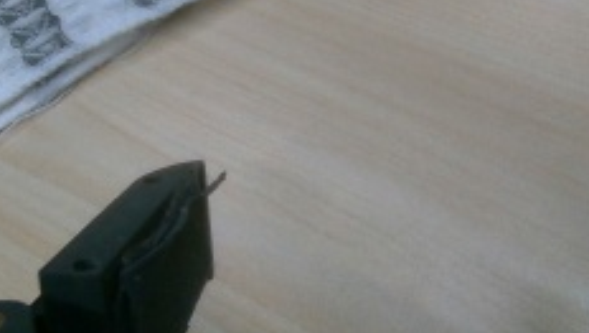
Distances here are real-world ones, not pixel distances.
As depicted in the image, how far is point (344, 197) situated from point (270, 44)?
5.4 centimetres

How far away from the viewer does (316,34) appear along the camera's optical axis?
16.1cm

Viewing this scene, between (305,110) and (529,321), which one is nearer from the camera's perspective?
(529,321)

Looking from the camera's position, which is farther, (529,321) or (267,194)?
(267,194)

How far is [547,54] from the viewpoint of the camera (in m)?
0.14

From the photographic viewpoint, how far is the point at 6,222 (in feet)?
0.48

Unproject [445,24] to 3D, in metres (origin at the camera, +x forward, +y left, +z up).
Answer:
(0.156, -0.044, 0.041)

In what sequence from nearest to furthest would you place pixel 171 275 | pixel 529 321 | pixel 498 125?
pixel 171 275 → pixel 529 321 → pixel 498 125

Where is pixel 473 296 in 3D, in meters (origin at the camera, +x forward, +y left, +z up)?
(0.118, -0.039, -0.028)

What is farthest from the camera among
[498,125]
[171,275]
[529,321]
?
[498,125]

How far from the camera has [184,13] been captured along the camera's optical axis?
17.3cm

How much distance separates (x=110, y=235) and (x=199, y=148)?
7.8 cm

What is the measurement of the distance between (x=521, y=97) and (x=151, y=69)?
10.4 centimetres

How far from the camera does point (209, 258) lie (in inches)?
3.73

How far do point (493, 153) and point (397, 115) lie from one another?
2.7cm

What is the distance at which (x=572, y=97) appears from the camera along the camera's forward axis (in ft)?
0.45

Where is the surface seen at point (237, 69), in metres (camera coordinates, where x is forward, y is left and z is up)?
(0.159, 0.016, 0.027)

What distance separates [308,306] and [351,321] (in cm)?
1.0

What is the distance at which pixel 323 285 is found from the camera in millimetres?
125

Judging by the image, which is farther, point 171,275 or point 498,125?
point 498,125

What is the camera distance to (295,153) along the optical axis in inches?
5.63

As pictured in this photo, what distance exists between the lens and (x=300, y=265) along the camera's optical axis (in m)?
0.13

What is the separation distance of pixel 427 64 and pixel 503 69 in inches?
0.82
